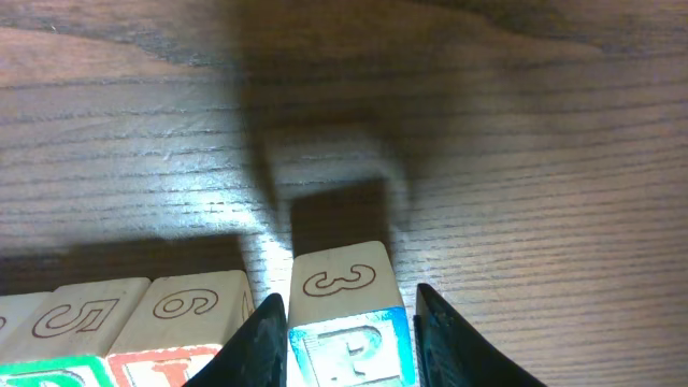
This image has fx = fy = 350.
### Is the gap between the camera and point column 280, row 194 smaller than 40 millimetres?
No.

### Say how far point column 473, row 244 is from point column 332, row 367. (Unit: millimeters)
60 millimetres.

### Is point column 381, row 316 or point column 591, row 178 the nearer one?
Point column 381, row 316.

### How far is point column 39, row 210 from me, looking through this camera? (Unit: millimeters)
99 millimetres.

